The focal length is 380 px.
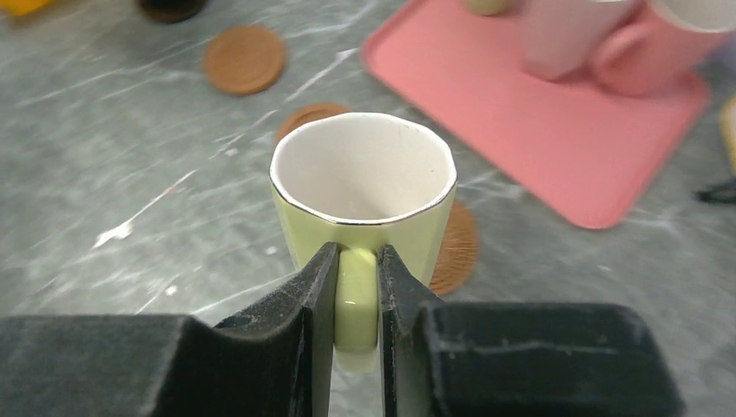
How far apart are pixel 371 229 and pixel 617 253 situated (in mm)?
298

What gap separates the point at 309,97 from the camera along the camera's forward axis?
1.303 feet

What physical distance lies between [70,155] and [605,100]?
1.812 feet

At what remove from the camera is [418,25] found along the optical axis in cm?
42.1

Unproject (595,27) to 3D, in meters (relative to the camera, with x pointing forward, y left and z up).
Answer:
(0.309, -0.183, 0.149)

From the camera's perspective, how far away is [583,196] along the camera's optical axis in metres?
0.352

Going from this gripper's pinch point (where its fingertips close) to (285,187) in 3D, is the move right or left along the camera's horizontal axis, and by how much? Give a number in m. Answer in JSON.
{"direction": "left", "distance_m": 0.035}

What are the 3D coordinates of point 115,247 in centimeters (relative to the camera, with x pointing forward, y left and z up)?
(34.9, 24.3, -3.8)

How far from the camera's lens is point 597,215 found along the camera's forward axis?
0.345 meters

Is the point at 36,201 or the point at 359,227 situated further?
the point at 36,201

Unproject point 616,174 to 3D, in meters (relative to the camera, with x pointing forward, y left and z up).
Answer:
(0.359, -0.233, 0.031)

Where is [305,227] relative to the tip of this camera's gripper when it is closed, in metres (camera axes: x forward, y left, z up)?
(0.002, 0.022, 0.011)

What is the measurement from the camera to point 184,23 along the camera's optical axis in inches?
17.09

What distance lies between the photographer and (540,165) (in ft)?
1.193

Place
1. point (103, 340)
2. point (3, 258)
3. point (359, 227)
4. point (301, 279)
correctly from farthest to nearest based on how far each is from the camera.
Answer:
point (3, 258), point (359, 227), point (301, 279), point (103, 340)

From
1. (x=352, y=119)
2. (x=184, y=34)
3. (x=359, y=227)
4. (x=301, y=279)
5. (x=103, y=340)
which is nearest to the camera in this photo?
(x=103, y=340)

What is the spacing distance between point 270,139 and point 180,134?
3.74 inches

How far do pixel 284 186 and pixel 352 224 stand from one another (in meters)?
0.045

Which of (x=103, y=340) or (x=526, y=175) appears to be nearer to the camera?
(x=103, y=340)

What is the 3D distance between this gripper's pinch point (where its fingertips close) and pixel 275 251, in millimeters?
214

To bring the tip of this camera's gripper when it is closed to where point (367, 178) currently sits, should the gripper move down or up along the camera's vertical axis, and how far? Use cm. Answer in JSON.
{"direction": "up", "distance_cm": 3.4}

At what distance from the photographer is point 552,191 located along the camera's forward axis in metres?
0.355

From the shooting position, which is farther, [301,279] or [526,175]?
[526,175]

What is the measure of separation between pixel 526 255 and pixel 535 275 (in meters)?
0.019

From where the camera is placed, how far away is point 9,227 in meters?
0.357

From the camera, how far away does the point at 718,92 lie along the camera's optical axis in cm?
38.9
